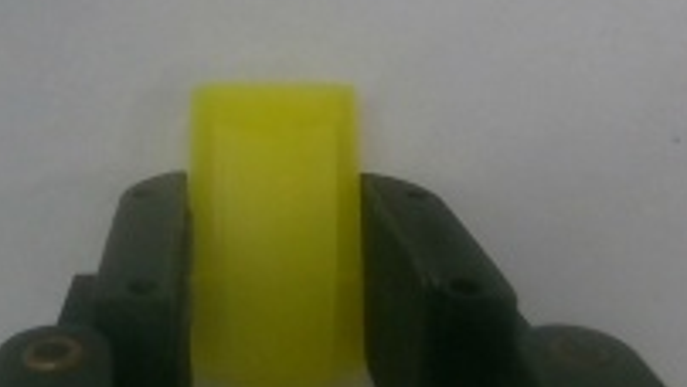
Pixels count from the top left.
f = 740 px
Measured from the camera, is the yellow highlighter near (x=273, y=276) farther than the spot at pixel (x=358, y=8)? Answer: nope
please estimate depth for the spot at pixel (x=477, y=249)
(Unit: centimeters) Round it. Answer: 8cm
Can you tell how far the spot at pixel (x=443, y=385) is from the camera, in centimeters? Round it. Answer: 7cm
